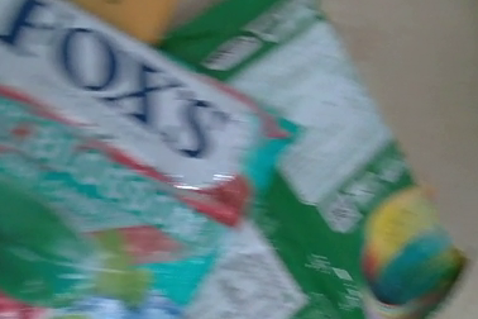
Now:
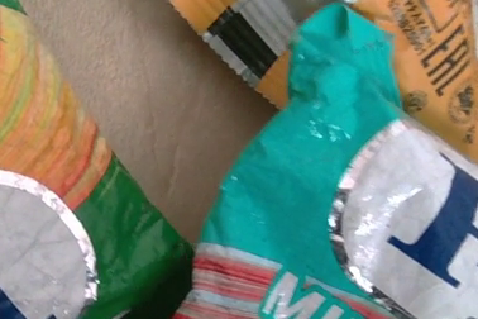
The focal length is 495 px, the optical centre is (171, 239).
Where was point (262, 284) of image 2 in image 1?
out of view
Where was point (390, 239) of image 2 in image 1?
out of view
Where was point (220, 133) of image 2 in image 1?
out of view
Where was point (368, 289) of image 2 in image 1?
out of view
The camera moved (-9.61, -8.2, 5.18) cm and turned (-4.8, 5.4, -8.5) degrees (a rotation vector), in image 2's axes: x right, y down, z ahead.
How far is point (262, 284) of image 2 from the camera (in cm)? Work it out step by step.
Same point in image 1: out of view, so can't triangulate
Depth ≈ 8.5 cm
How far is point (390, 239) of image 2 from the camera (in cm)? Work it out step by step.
Same point in image 1: out of view, so can't triangulate
Depth ≈ 8.4 cm
